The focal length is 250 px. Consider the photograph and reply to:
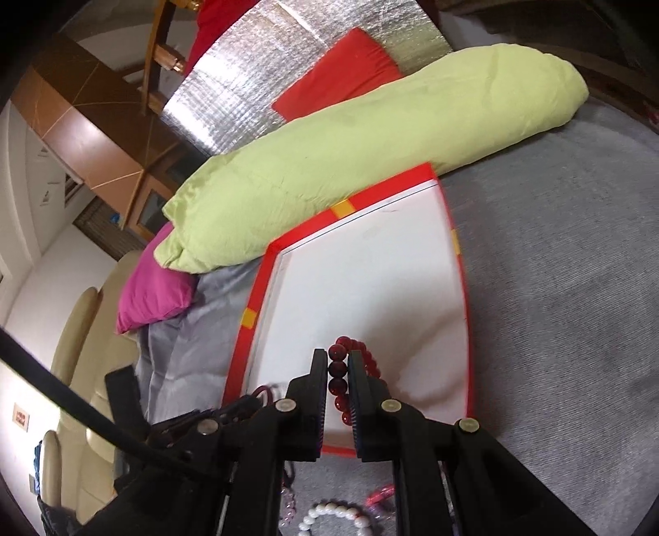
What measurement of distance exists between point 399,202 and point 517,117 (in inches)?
7.04

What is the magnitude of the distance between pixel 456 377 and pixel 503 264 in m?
0.09

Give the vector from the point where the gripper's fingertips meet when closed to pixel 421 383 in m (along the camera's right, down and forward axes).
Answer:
(0.057, 0.026, 0.026)

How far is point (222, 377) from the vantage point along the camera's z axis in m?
0.34

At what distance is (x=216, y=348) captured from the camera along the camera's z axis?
1.359ft

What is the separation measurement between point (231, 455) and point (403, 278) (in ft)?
0.62

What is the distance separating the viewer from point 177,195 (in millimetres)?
498

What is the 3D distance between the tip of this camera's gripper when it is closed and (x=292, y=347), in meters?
0.14

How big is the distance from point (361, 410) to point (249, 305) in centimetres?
28.4

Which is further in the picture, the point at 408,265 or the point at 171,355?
the point at 171,355

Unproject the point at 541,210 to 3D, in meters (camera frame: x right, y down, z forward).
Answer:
(0.180, -0.069, 0.157)

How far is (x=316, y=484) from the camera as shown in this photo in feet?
0.52

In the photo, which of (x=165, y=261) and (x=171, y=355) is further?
(x=171, y=355)

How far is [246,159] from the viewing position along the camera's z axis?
0.34 m

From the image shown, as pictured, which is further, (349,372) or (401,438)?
(349,372)

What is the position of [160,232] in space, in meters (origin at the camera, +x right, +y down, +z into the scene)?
(-0.593, -0.197, 0.699)

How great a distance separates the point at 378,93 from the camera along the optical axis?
0.28 metres

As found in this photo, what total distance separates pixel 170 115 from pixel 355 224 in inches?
40.51

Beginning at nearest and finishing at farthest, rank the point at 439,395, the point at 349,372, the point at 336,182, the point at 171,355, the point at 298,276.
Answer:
the point at 349,372
the point at 439,395
the point at 336,182
the point at 298,276
the point at 171,355

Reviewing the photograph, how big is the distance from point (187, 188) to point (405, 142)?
0.52 m

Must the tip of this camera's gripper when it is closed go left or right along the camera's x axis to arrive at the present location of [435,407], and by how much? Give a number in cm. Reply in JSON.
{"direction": "right", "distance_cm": 6.3}

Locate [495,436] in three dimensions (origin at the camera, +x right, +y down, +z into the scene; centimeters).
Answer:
(9.5, 8.6, 10.8)

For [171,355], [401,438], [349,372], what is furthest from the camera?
[171,355]

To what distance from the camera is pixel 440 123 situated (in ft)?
0.66

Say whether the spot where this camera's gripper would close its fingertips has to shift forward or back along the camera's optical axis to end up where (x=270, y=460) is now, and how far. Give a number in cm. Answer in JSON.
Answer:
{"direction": "back", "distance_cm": 7.4}

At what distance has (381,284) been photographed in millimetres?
228

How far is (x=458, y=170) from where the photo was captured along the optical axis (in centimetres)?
24.9
